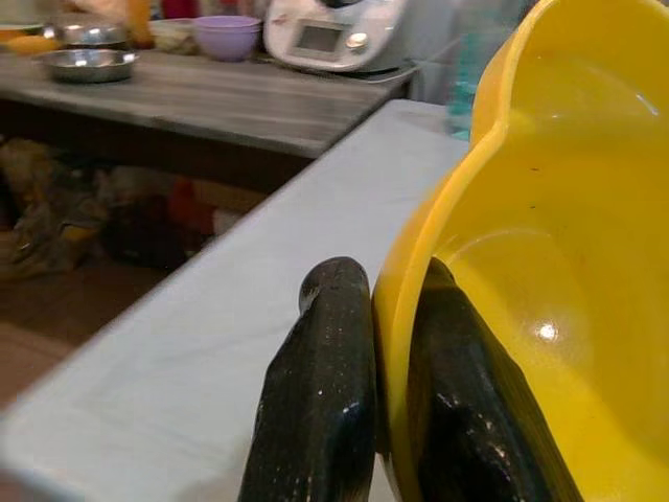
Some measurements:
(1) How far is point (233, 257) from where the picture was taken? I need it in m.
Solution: 0.285 m
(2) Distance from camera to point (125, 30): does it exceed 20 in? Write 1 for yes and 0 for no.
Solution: 1
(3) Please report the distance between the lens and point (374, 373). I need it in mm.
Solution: 61 mm
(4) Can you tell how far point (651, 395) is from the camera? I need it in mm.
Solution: 130 mm
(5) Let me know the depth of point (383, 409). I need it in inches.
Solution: 2.5 in
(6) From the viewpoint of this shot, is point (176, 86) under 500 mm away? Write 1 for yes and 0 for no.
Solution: 0
